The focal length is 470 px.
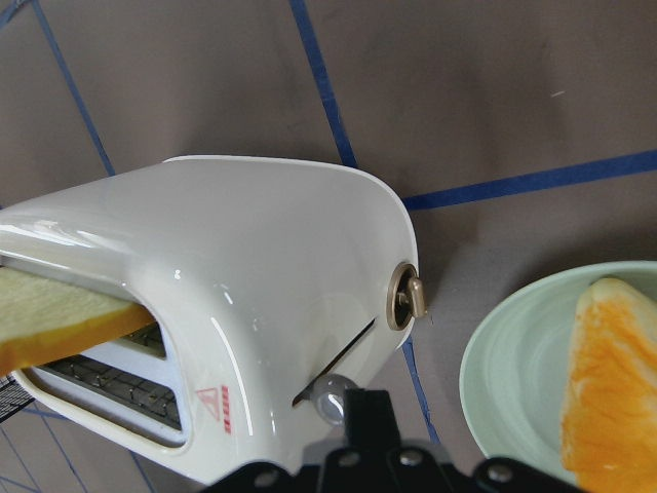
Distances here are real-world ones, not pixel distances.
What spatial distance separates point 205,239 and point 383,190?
12.0 centimetres

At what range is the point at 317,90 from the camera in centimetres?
30.1

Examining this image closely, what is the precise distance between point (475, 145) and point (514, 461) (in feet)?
0.637

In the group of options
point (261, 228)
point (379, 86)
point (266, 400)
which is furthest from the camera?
point (379, 86)

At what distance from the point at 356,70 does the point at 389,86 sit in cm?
2.3

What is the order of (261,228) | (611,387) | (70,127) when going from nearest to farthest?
(261,228) < (611,387) < (70,127)

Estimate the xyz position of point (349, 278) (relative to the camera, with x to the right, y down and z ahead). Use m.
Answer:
(0.007, 0.017, 0.230)

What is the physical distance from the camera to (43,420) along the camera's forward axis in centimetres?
80.9

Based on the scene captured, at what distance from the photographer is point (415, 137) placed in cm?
28.2

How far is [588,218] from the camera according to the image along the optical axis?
0.253 meters

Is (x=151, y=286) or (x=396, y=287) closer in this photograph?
(x=151, y=286)

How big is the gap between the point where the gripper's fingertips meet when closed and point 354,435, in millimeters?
34

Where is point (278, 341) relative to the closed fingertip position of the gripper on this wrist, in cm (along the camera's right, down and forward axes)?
(-3.3, -2.1, 2.7)

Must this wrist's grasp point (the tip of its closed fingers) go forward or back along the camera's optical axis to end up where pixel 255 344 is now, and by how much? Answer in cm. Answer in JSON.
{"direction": "forward", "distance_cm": 2.0}

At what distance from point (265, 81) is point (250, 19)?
39mm

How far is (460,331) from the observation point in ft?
1.059

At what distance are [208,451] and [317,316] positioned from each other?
0.254ft

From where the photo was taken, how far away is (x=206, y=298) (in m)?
0.180

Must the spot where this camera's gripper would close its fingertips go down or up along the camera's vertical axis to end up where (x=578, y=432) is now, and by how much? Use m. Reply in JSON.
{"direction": "down", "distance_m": 0.044}

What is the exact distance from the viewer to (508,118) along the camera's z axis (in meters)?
0.252

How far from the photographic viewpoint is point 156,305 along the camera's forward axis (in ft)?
0.622

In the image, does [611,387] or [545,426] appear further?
[545,426]

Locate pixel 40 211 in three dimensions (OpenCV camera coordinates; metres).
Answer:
(-0.149, -0.016, 0.239)

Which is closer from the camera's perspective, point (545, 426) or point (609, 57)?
point (609, 57)

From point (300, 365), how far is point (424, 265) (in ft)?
0.478

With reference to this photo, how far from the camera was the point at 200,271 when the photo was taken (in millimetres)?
183

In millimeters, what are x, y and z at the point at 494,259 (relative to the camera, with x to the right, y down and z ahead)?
(97, 10, 289)
